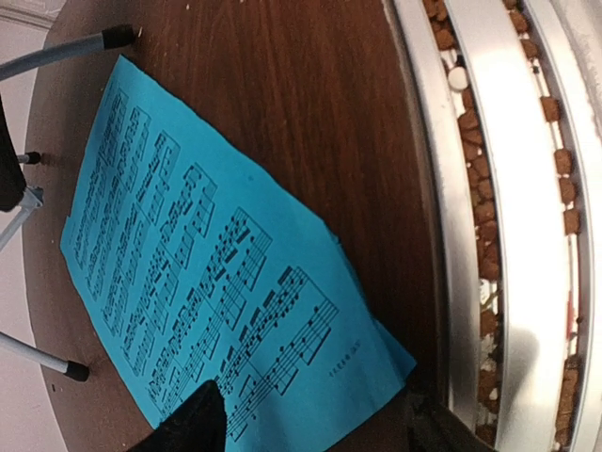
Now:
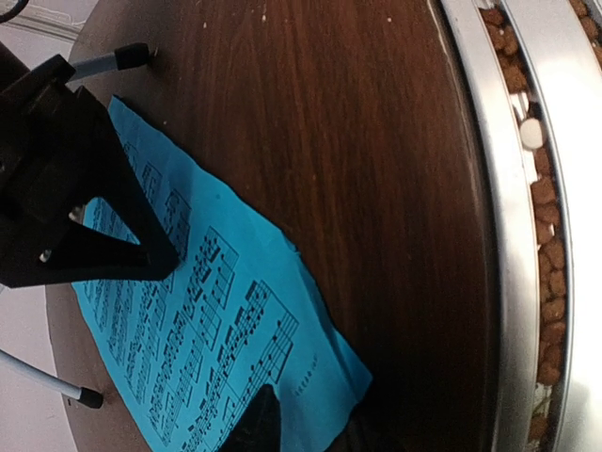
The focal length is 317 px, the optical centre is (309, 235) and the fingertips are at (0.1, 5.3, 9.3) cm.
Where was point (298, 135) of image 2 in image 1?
[271, 91]
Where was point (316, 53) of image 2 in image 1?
[286, 26]
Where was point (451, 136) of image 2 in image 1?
[393, 81]
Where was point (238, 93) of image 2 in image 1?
[219, 62]
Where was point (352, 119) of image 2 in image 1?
[315, 74]
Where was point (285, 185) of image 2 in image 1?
[260, 131]
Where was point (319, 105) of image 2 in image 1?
[288, 67]
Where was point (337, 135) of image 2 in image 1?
[303, 87]
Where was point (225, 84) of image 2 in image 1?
[207, 55]
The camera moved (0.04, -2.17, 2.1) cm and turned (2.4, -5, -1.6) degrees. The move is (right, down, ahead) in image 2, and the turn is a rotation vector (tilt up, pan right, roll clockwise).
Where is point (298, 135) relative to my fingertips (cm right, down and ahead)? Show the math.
In image 1: (271, 91)
Lens distortion: too large to triangulate
Estimated depth: about 11.1 cm
Right of the camera = (x - centre x) * depth / focal length = (298 - 309) * 11.1 / 317 = -0.4 cm
Down from the camera = (y - centre y) * depth / focal length = (135 - 235) * 11.1 / 317 = -3.5 cm
Offset = (right, down, depth) - fingertips = (-0.4, -3.5, 11.1) - (0.1, 5.3, 9.3) = (-0.5, -8.8, 1.8) cm
Between the fingers? no
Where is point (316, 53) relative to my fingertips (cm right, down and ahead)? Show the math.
In image 1: (286, 26)
Lens distortion: too large to triangulate
Estimated depth: about 10.7 cm
Right of the camera: about 0.3 cm
Down from the camera: about -6.9 cm
Offset = (right, down, depth) - fingertips = (0.3, -6.9, 10.7) - (0.1, 5.3, 9.3) = (0.2, -12.2, 1.4) cm
Between the fingers? no
